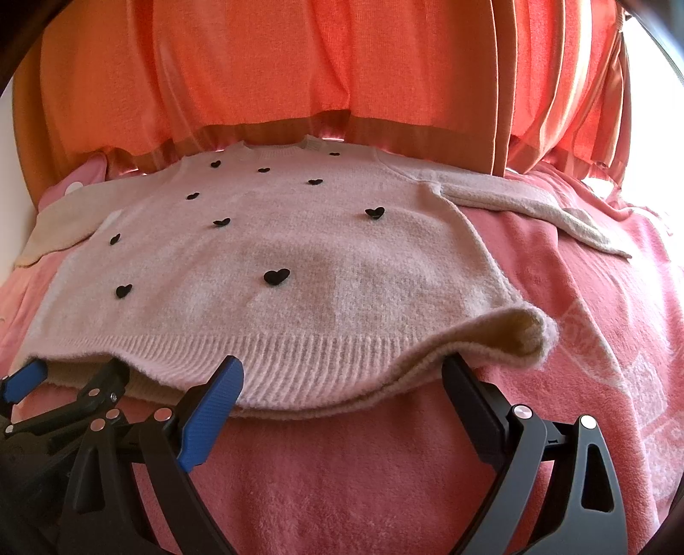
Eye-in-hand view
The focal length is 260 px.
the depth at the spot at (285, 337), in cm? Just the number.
16.7
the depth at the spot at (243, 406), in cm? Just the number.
12.8
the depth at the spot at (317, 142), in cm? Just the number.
44.0
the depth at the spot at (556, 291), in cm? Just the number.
19.8
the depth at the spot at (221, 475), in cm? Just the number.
10.9
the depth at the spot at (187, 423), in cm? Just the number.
6.4
